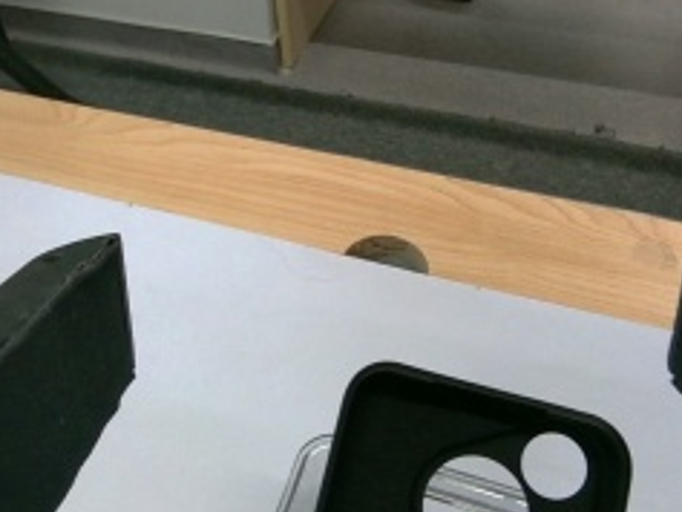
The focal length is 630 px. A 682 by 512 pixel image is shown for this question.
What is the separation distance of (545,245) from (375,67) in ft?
4.233

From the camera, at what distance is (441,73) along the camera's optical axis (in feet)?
5.052

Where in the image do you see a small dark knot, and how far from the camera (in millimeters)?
(387, 254), 359 millimeters

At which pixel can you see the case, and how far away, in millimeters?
[473, 481], 182 millimeters

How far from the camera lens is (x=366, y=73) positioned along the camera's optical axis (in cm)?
154.9

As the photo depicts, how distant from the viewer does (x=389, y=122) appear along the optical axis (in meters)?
1.425

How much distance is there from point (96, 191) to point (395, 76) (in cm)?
123.9

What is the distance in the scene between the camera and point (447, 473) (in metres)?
0.183

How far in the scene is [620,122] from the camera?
55.28 inches

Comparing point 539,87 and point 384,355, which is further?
point 539,87

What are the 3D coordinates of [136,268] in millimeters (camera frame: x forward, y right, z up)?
(329, -107, -6)

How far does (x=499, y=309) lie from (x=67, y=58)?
163.8cm

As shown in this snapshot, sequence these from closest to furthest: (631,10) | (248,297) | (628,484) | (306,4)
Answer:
(628,484)
(248,297)
(306,4)
(631,10)

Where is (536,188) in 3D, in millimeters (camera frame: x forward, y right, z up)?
(1280, 404, 141)

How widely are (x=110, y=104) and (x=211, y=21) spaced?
0.317 m

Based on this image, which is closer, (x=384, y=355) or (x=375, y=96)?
(x=384, y=355)

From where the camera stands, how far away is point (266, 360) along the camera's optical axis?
292 millimetres

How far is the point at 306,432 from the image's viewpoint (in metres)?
0.269

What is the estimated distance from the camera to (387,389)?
0.597 feet
